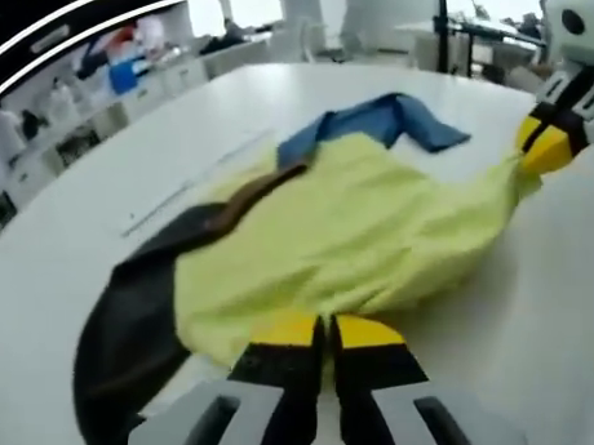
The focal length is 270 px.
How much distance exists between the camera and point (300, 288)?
19.1 cm

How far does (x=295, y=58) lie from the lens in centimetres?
229.1

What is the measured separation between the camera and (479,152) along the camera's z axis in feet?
0.96

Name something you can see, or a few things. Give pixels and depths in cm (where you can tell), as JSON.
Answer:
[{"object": "tabletop", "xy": [69, 271]}, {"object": "garment", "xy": [340, 239], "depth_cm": 22.9}]

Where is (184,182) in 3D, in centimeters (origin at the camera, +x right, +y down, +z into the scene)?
(-16.6, -5.5, 37.6)

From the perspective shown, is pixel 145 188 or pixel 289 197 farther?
pixel 145 188

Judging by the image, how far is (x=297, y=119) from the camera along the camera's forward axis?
462 millimetres

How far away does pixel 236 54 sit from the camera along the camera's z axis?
229.3 cm

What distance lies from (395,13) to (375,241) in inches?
188.28

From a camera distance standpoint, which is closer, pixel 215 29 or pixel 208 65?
pixel 208 65

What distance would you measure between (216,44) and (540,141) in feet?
9.13

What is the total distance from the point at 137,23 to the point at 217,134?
628.2 centimetres

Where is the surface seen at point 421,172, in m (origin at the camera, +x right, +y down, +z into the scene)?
(0.136, -0.054, 0.275)

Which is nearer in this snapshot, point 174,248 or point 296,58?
point 174,248

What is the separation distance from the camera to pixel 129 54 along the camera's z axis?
4103mm

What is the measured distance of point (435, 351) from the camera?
15.2 centimetres

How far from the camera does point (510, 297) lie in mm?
158

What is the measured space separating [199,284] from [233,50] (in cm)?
263.8
